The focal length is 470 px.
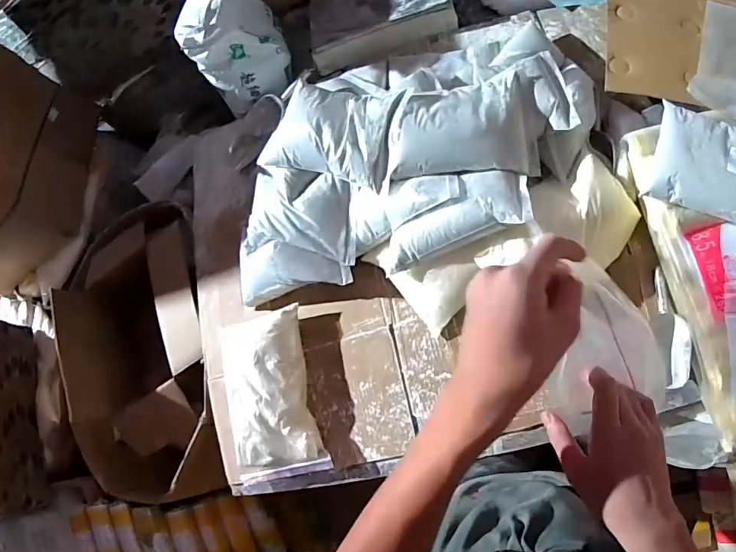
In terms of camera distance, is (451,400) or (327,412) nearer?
(451,400)

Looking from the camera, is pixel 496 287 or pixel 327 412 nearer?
pixel 496 287

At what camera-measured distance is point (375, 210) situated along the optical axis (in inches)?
31.56

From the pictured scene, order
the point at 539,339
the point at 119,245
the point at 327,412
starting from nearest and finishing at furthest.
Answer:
the point at 539,339
the point at 327,412
the point at 119,245

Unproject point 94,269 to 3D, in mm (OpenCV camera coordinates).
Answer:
(-789, -39, 1174)

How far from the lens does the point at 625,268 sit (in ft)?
2.40

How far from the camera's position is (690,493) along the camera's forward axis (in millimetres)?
909

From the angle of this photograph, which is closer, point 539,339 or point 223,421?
point 539,339

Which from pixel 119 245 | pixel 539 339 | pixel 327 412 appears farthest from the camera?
pixel 119 245

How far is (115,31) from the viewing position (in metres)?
1.10

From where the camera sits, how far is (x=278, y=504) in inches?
47.25

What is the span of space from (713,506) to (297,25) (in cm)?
171.7

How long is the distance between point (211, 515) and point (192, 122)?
1.26 meters

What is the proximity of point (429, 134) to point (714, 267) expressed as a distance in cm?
49.6

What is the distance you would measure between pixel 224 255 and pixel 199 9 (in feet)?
1.80

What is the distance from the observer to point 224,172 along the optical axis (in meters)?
1.06

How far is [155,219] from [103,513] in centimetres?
80.4

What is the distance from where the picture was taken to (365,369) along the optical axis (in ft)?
2.79

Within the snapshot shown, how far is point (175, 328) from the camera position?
1.04 metres

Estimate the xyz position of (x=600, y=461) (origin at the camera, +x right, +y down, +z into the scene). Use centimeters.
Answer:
(17.0, 13.9, 29.8)

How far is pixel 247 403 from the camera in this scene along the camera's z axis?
83.8cm

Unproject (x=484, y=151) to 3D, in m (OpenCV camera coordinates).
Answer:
(0.177, -0.199, 0.708)

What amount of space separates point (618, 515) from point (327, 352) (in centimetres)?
65.2
